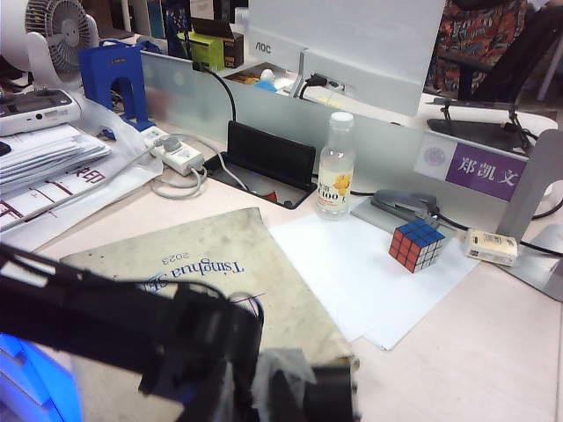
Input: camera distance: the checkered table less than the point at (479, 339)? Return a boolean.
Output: Can't see any checkered table.
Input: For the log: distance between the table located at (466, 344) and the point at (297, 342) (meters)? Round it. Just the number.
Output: 0.24
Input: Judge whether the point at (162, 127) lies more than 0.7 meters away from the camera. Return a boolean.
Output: True
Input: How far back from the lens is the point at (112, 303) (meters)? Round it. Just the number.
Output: 0.24
